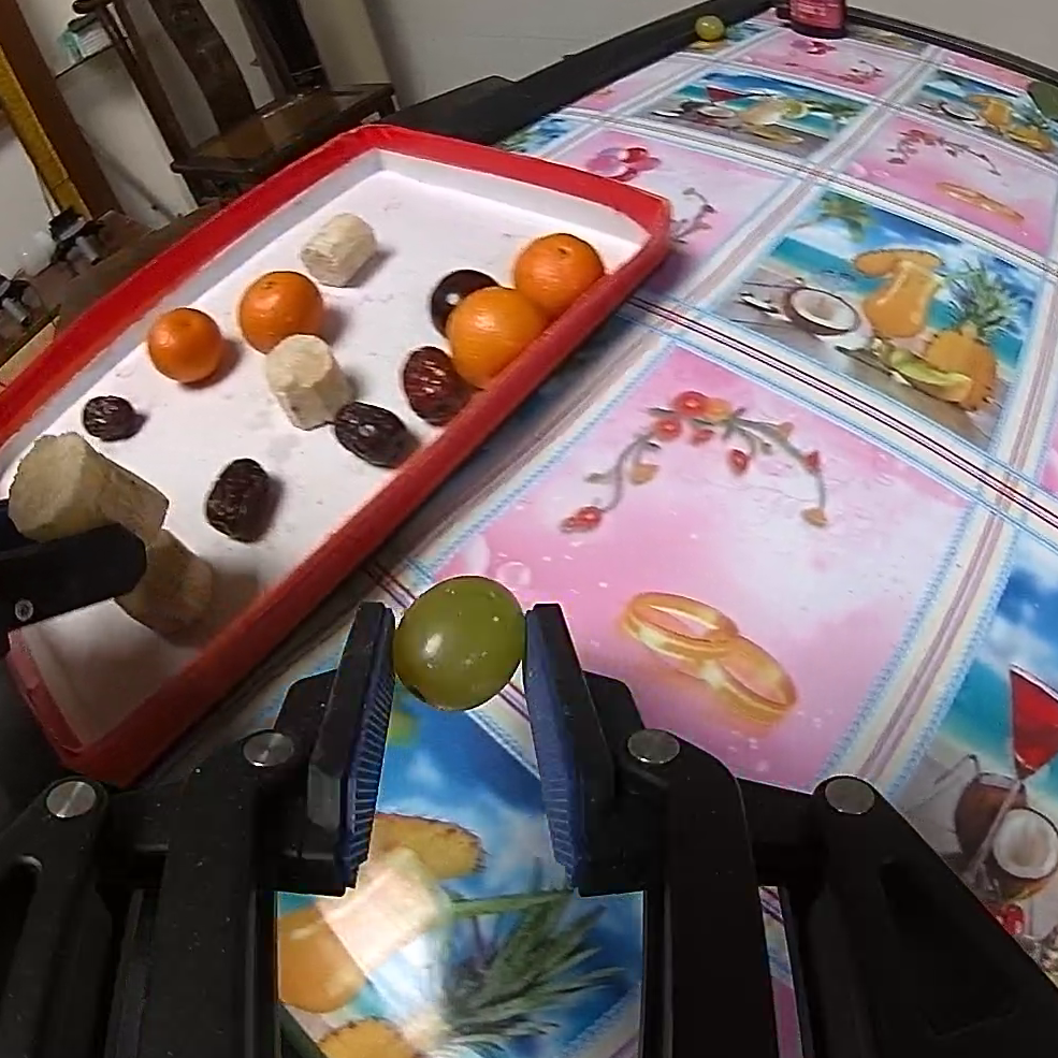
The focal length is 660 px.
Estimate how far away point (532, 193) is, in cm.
30.2
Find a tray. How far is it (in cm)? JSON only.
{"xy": [111, 691], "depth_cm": 19.0}
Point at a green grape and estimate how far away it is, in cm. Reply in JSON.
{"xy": [463, 633], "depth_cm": 11.3}
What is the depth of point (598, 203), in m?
0.279
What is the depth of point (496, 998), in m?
0.116
